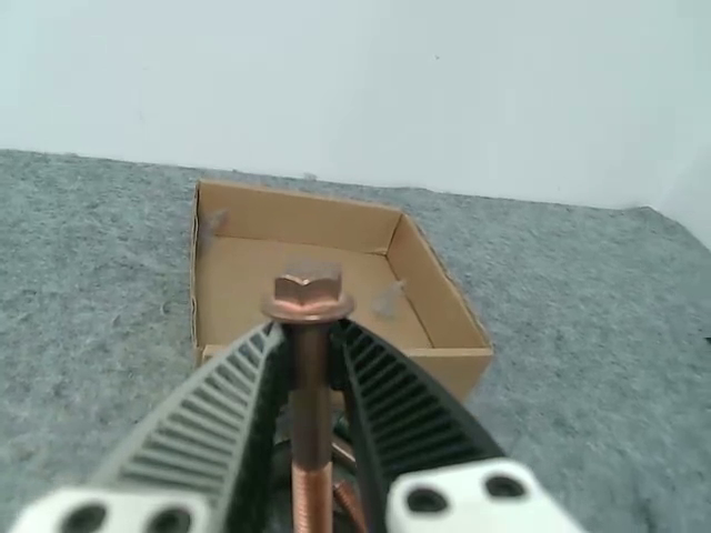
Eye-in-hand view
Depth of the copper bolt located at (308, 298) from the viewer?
Estimated at 108 mm.
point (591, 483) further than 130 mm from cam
yes
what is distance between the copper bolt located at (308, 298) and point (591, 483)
It comes to 231 mm.
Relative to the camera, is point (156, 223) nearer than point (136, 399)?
no
